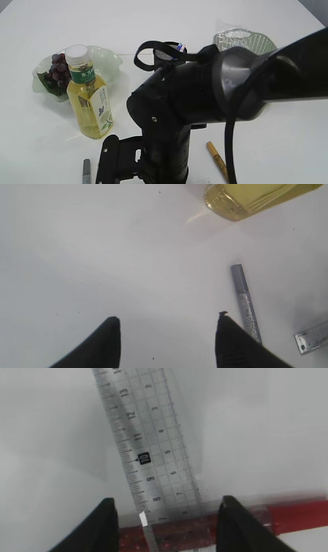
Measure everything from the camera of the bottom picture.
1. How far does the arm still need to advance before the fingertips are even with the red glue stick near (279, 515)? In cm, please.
approx. 1.7 cm
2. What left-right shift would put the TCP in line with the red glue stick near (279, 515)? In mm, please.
right: 54 mm
